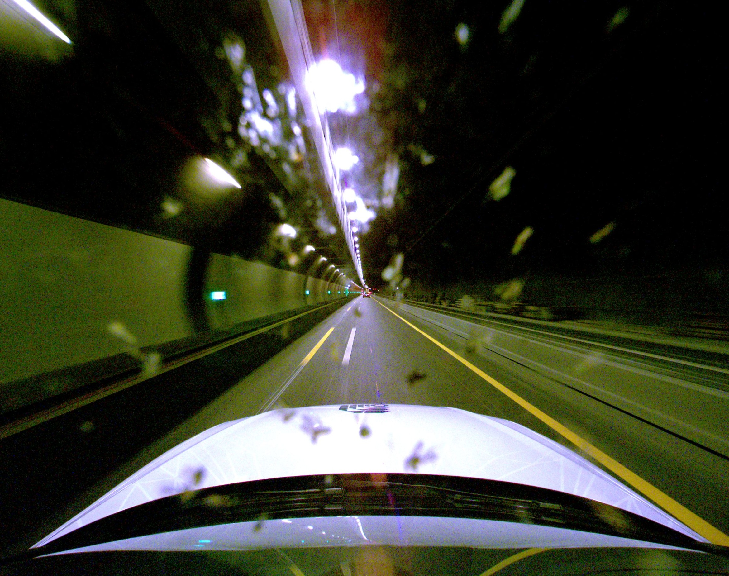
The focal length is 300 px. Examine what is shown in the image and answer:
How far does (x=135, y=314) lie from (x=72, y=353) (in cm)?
202

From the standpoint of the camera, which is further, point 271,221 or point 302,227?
point 302,227

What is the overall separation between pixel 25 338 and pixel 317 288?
33720 mm

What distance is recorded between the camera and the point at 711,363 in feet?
20.9

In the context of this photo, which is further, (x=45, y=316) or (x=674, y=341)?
(x=674, y=341)

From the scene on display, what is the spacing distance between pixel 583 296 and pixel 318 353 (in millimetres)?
14180

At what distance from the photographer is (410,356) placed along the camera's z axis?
7.07 meters

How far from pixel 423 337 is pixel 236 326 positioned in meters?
7.90

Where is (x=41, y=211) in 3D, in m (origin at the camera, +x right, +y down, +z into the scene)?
(-5.87, -1.37, 5.40)

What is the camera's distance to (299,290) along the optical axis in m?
28.3

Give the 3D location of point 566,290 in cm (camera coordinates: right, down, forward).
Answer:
(1077, 14, 1630)

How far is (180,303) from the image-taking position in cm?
989

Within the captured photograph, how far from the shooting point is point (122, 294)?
24.8 feet

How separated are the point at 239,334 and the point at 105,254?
4.65 metres

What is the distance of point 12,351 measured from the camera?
5008 mm

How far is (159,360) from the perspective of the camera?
21.3ft

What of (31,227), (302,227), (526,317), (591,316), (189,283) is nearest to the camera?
(31,227)

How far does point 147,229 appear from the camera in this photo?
316 inches

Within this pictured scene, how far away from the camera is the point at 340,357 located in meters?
7.02

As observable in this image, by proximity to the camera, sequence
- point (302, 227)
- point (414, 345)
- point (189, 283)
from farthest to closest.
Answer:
point (302, 227)
point (189, 283)
point (414, 345)

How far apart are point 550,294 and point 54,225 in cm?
2057

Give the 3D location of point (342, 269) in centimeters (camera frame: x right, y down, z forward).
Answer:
(-361, -295, 4857)
